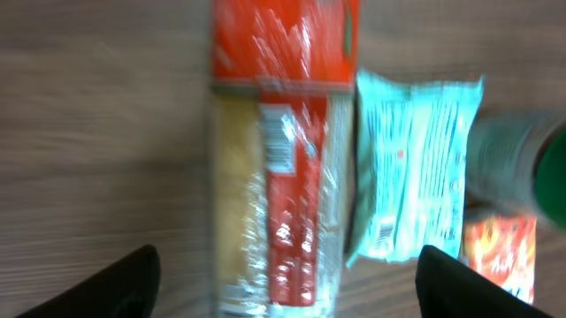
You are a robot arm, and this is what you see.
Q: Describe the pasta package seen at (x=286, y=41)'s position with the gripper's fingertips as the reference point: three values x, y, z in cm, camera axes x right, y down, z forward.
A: (0.2, -10.0, 6.3)
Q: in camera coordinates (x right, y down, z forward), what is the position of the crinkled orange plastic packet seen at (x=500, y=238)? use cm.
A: (15.5, 5.6, 20.3)
